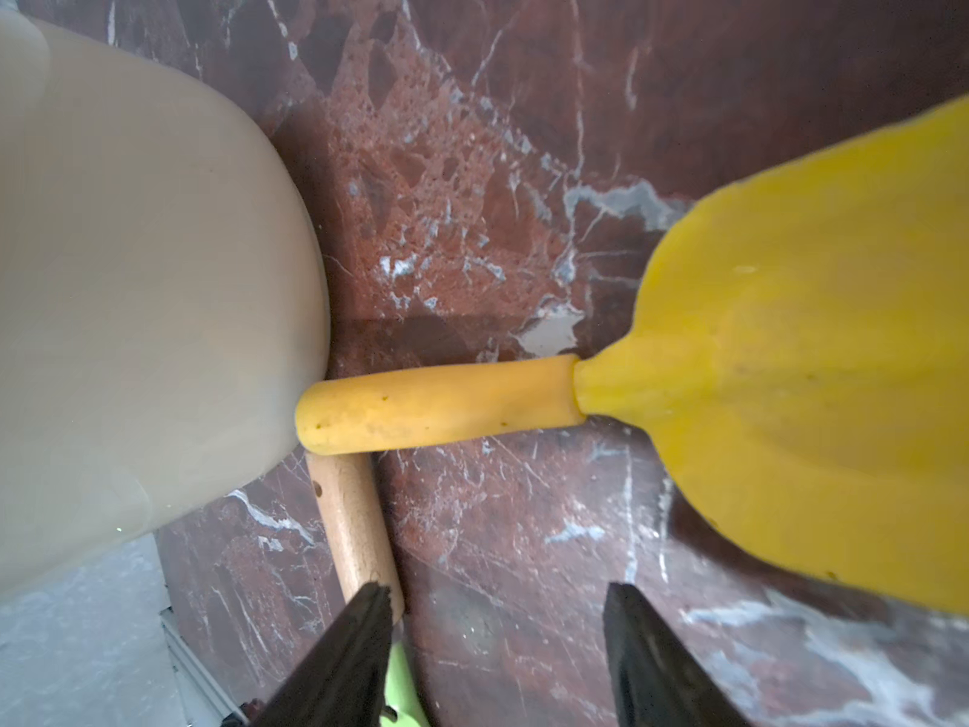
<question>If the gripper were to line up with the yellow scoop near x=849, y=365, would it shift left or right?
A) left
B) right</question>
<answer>B) right</answer>
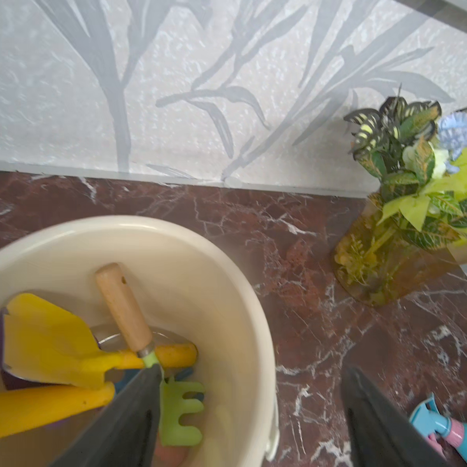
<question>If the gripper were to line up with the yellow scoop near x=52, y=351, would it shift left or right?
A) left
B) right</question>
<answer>A) left</answer>
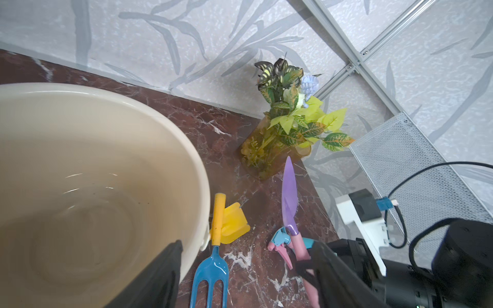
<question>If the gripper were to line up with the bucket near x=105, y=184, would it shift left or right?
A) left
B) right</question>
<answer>A) left</answer>
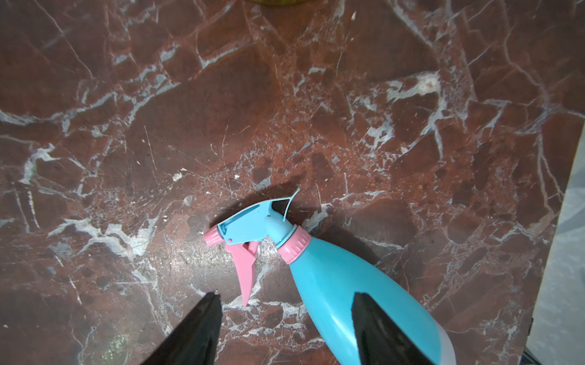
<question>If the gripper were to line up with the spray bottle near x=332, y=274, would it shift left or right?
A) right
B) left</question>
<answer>A) right</answer>
